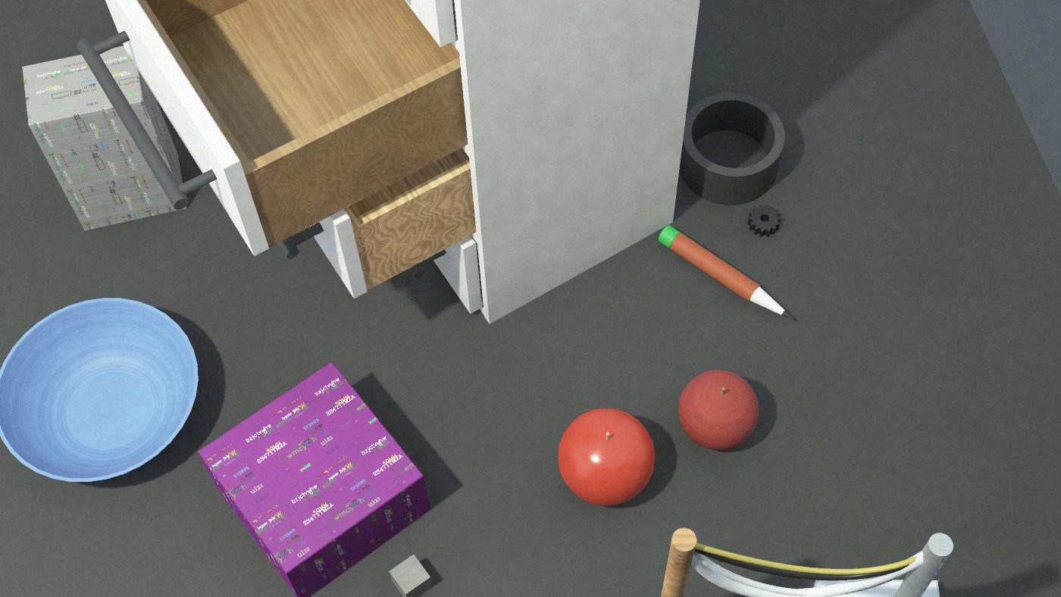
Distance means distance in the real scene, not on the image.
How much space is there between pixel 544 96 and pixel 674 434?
0.34m

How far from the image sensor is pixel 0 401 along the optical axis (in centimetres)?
124.9

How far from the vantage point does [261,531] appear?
115.8 cm

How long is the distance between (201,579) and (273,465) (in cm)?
12.1

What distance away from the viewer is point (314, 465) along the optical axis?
3.884 ft

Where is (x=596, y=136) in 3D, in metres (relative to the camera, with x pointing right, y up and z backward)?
(0.052, 0.128, -1.176)

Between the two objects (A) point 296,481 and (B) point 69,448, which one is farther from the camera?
(B) point 69,448

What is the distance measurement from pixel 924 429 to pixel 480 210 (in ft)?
1.41

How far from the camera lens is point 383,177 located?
1.08 m

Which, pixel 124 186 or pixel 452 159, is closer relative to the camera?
pixel 452 159

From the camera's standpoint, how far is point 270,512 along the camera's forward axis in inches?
45.87

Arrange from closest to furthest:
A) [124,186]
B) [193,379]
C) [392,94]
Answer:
[392,94]
[193,379]
[124,186]

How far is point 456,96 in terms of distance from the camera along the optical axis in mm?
1054

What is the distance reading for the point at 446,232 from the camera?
119.2 cm

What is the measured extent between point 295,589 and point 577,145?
16.32 inches

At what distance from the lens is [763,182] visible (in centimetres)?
136.7

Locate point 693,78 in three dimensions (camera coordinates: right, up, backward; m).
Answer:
(0.159, 0.215, -1.456)
